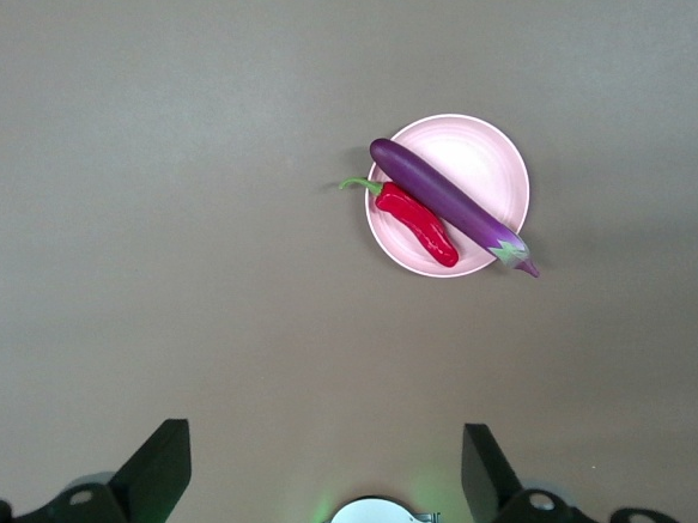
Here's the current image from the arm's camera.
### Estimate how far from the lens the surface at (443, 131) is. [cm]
Its depth is about 56.2 cm.

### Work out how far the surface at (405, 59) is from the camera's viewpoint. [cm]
Approximately 55.4 cm.

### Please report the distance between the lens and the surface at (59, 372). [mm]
Close to 698 mm.

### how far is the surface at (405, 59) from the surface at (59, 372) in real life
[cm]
Around 66.6 cm, point to point.

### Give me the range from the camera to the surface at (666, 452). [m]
Maybe 0.664 m.

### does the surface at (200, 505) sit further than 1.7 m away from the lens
No

